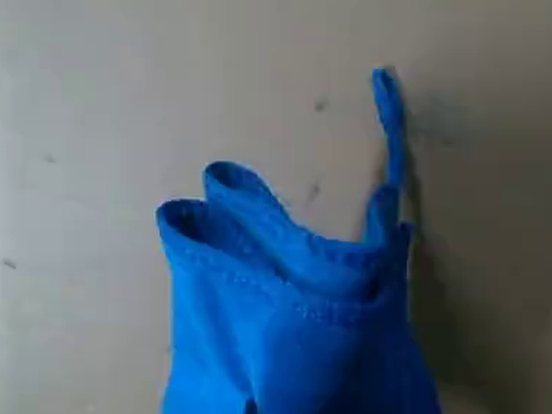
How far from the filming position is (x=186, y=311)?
157 mm

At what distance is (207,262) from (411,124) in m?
0.115

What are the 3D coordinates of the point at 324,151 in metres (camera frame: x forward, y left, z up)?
(0.232, -0.020, 0.023)

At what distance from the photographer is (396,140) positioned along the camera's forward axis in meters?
0.224

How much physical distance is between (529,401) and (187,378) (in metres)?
0.167

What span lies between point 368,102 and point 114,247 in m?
0.130

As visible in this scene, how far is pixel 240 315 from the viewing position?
146 mm

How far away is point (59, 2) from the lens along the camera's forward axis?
23.8cm

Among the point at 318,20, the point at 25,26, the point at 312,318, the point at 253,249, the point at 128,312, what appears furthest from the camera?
the point at 128,312

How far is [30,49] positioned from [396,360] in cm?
19.8

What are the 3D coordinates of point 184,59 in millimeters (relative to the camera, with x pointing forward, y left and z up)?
(234, 37, 60)

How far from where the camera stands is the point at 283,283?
14.1 centimetres

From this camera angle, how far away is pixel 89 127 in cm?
24.7

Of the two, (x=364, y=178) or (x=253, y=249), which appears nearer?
(x=253, y=249)

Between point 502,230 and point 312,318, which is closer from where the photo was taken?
point 312,318

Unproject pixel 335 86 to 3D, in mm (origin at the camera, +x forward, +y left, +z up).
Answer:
(226, -24, 48)

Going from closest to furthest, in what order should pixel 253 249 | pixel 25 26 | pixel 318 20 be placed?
pixel 253 249, pixel 318 20, pixel 25 26

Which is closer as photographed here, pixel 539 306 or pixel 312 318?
pixel 312 318

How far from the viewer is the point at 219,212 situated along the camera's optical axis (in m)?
0.161

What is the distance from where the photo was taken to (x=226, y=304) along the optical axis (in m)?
0.149

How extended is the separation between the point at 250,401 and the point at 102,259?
0.141 m

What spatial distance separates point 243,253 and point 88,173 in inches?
4.90

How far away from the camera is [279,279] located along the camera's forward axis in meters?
0.143
